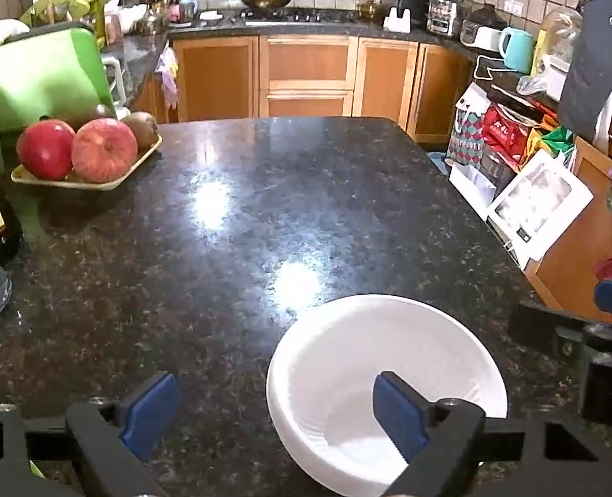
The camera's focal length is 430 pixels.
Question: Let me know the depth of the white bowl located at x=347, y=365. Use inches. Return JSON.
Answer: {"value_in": 9.9}

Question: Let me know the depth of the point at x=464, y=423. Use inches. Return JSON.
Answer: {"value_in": 3.4}

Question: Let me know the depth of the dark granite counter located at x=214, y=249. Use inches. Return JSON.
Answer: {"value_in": 15.6}

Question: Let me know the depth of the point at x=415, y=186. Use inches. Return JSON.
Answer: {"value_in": 20.3}

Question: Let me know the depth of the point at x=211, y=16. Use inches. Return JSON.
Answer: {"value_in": 95.2}

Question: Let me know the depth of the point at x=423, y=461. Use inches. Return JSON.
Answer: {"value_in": 2.8}

